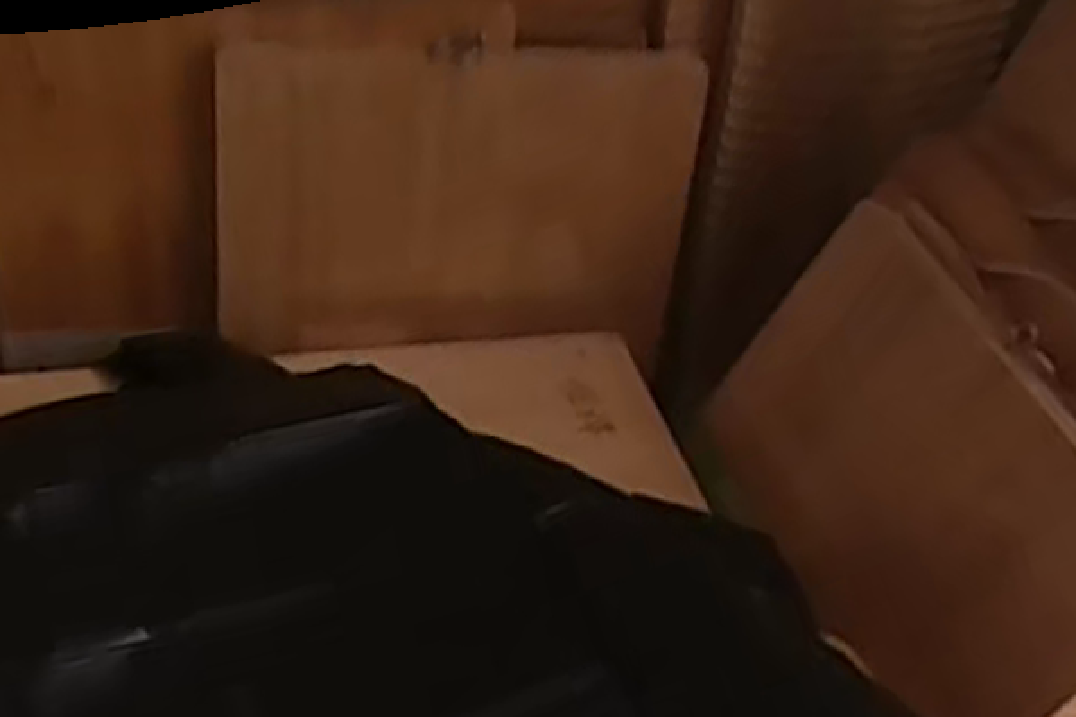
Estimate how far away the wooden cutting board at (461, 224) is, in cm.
70.5
